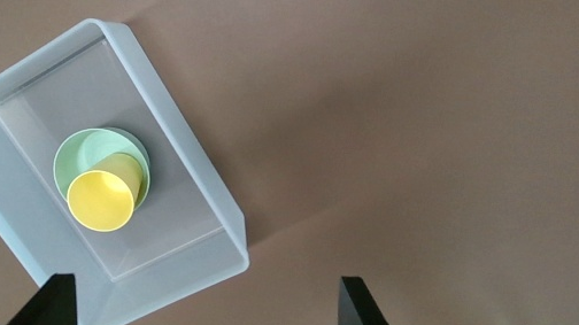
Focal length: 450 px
What distance separates the bowl from the camera?
approx. 0.587 meters
Would you say the cup is wider than 0.2 meters? (Y/N)
N
